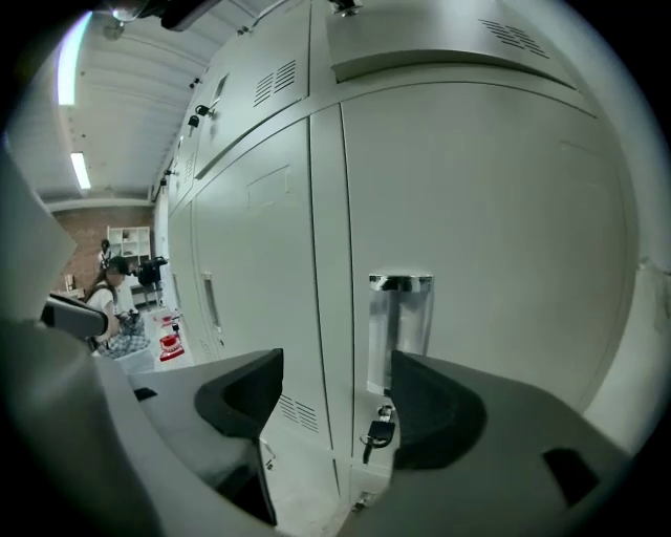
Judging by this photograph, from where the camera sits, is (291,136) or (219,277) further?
(219,277)

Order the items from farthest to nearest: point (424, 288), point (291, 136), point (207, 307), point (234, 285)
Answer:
1. point (207, 307)
2. point (234, 285)
3. point (291, 136)
4. point (424, 288)

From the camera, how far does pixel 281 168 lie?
5.19 inches

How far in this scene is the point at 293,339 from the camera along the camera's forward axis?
157 mm

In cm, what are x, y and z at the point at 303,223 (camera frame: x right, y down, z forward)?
(-2.7, -4.2, 13.0)

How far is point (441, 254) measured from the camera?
0.090m

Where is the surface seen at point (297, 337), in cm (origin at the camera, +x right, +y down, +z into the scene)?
(-3.8, 6.6, 15.3)

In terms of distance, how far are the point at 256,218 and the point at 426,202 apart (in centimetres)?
15.8

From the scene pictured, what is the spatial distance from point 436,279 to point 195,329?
50.2 centimetres

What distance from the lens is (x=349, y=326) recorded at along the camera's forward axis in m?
0.126

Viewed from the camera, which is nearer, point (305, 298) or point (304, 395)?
point (305, 298)

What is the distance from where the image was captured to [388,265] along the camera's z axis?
0.348 ft

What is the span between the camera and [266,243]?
15.2 centimetres

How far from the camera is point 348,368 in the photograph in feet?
0.436

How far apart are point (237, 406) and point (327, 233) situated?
0.118m

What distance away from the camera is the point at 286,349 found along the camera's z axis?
164mm

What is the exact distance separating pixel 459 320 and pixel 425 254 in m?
0.052
